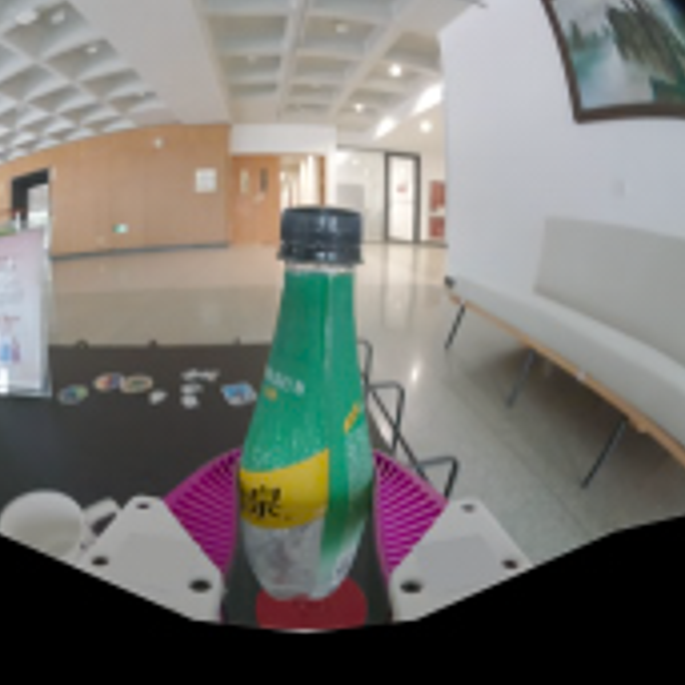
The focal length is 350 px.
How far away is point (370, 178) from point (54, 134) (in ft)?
22.322

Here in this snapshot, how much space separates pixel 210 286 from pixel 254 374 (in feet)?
10.635

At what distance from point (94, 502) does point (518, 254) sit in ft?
9.223

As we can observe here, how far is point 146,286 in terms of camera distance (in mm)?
3458

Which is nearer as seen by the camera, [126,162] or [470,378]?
[470,378]

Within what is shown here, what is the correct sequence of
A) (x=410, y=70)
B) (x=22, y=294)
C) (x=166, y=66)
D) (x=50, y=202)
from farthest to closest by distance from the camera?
(x=50, y=202), (x=410, y=70), (x=166, y=66), (x=22, y=294)

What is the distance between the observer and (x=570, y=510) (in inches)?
28.10

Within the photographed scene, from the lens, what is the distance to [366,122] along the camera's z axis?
608.7 centimetres

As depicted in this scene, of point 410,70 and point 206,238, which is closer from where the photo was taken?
point 410,70

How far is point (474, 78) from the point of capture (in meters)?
2.393

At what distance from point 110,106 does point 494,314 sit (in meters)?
6.488

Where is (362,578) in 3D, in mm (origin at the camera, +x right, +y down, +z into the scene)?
(24, 210, 257)

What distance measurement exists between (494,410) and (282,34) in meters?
4.744

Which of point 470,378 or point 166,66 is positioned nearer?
point 470,378

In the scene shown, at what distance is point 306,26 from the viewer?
2970mm

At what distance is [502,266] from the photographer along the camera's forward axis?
2627mm

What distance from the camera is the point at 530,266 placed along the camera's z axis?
228.3 centimetres

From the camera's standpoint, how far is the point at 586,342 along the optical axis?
0.901 m

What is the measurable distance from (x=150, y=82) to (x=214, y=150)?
100.29 inches

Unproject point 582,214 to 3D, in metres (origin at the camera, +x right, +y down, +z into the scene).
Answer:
(1.533, -0.744, 1.678)

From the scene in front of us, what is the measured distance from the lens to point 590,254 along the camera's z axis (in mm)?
1429

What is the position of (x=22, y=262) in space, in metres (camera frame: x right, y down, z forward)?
(-0.598, -0.139, 0.433)

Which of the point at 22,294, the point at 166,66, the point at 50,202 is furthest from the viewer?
the point at 50,202
